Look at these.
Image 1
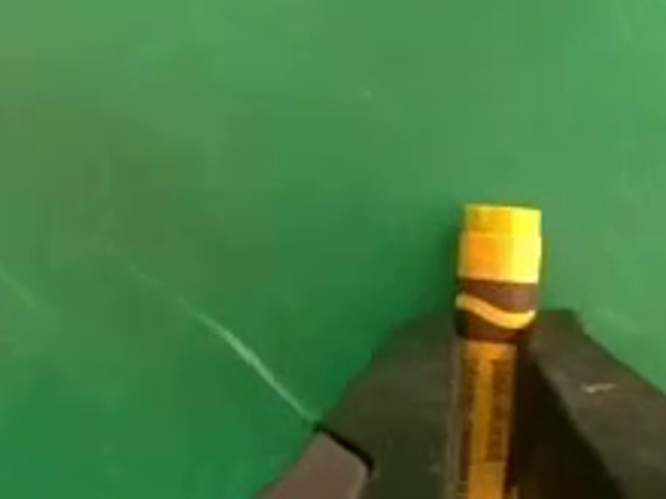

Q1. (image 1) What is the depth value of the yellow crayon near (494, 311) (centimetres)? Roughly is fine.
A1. Approximately 10 centimeters

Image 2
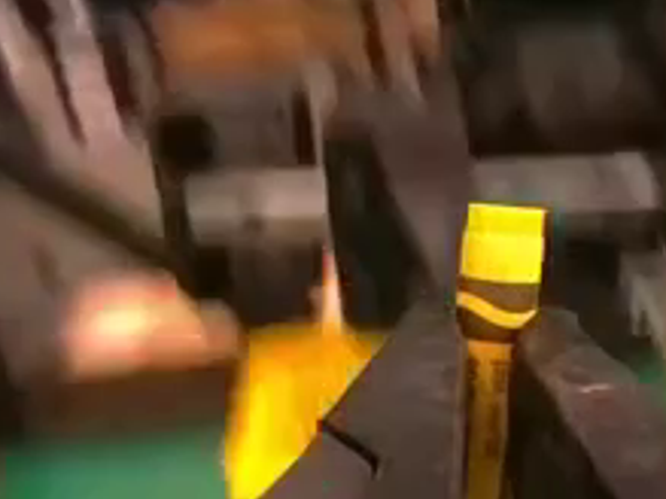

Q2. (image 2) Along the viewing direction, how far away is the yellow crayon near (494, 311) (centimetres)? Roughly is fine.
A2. Approximately 10 centimeters

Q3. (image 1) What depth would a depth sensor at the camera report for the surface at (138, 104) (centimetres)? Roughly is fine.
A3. Approximately 11 centimeters

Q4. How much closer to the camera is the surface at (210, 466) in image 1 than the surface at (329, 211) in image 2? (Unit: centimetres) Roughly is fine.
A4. 10 centimeters

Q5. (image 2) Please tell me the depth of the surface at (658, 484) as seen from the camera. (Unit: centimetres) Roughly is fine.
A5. Approximately 7 centimeters

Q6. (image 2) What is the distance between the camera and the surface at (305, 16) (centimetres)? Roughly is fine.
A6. Approximately 160 centimeters

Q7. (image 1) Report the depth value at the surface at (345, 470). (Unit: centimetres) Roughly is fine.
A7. Approximately 7 centimeters

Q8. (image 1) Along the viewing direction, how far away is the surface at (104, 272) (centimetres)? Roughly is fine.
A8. Approximately 11 centimeters

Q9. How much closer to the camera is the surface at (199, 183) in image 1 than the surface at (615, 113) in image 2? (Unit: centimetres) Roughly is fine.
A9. 10 centimeters

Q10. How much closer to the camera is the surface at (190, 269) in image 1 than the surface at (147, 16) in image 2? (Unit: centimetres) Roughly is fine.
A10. 166 centimeters

